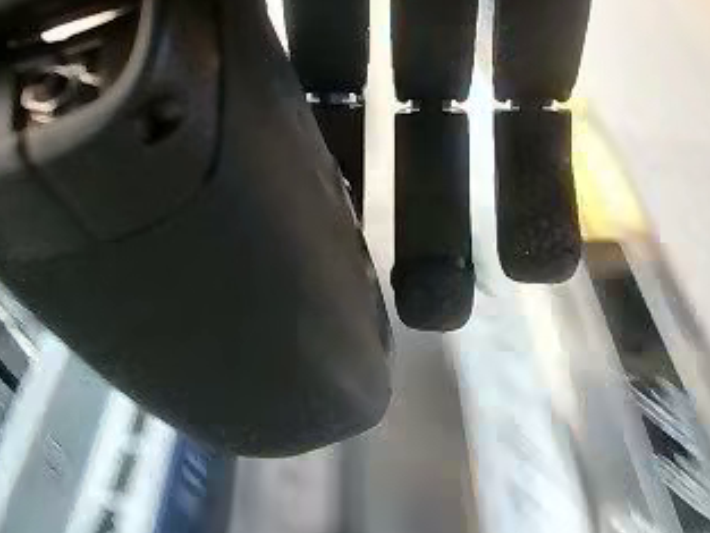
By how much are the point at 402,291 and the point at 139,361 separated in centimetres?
6.7

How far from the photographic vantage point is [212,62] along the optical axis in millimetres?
52

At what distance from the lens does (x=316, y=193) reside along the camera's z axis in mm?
68

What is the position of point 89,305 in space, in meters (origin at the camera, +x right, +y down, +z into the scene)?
(-0.024, 0.003, 0.062)

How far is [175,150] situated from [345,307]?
31 millimetres

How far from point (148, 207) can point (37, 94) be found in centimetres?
1.1

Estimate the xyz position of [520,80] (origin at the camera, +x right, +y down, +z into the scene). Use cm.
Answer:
(3.1, -3.5, 12.7)

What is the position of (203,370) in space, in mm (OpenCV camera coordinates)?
(-16, 11, 72)

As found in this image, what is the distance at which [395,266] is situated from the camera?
12.9 cm

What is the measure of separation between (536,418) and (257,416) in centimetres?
9.4

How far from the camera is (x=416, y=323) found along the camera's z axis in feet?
0.424

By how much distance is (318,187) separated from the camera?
0.226 feet

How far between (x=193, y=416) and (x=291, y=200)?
0.095ft

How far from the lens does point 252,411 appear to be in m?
0.078

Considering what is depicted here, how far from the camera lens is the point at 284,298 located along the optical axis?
69 mm

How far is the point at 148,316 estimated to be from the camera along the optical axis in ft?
0.211

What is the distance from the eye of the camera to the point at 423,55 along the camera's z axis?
0.123 metres
